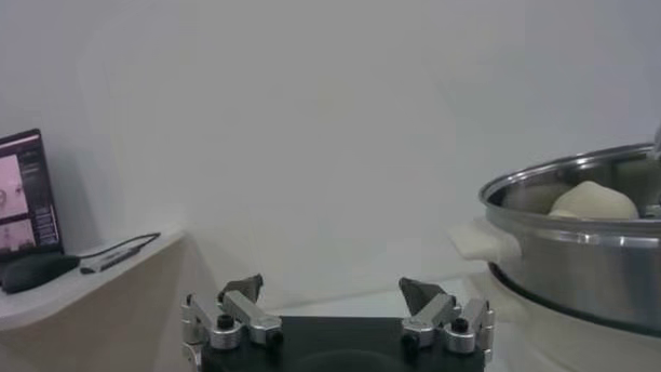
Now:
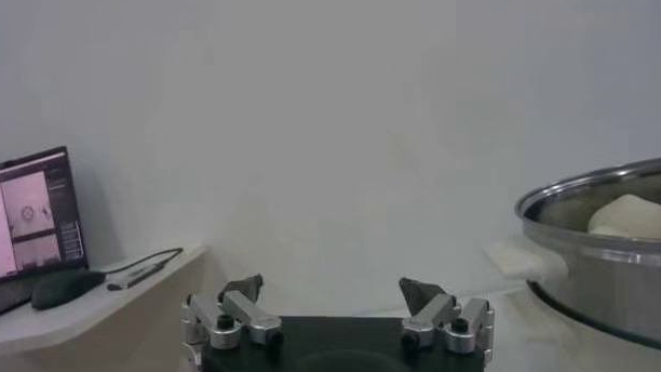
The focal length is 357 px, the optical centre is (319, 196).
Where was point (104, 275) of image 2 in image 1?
[78, 259]
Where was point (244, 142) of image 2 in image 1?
[223, 127]
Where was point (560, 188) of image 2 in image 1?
[524, 175]
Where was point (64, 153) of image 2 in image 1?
[38, 135]
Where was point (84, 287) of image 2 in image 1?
[58, 271]
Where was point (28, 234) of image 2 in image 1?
[1, 218]
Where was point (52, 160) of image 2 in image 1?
[25, 143]
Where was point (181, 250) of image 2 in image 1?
[159, 235]
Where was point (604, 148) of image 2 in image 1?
[573, 138]
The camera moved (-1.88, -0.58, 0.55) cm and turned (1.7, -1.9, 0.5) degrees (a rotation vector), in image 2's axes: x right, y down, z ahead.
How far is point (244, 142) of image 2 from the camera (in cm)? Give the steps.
Match in image 1: (223, 127)
Lens distortion: small
With the camera's turn undone = (223, 127) rotated by (-1.7, 1.9, -0.5) degrees = (236, 139)
Parallax in x = 236 − 244 = -8 px, too small to triangulate
Depth by eye ≈ 70.1 cm
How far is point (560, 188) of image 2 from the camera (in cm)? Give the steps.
Match in image 1: (524, 175)
Lens distortion: small
With the camera's turn undone = (524, 175) rotated by (-1.7, 1.9, -0.5) degrees = (540, 183)
Parallax in x = 540 − 560 = -20 px
Pixels from centre = 540 − 319 = 221 px
Depth = (focal length × move right − pixels from centre × move ahead) / parallax = (357 × (-1.88) − 221 × 0.55) / (-20) = (-671.16 − 121.55) / (-20) = -792.71 / (-20) = 39.6 cm
